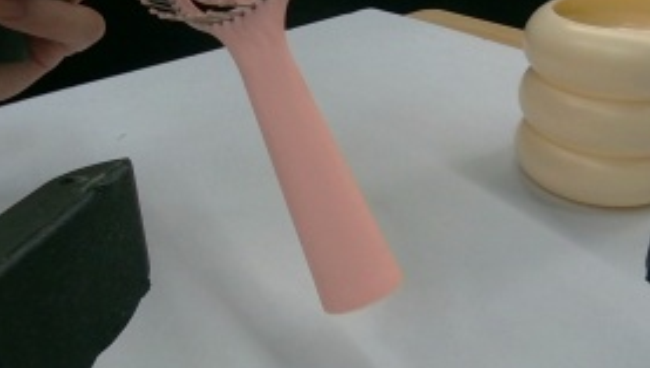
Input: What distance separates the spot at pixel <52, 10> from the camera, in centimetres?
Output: 20.8 centimetres, roughly.
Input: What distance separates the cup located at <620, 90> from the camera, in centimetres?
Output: I'd estimate 23.6 centimetres.
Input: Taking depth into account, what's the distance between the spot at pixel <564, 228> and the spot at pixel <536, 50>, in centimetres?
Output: Straight line: 9.8 centimetres.
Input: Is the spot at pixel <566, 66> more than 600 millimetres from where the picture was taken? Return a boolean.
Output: False
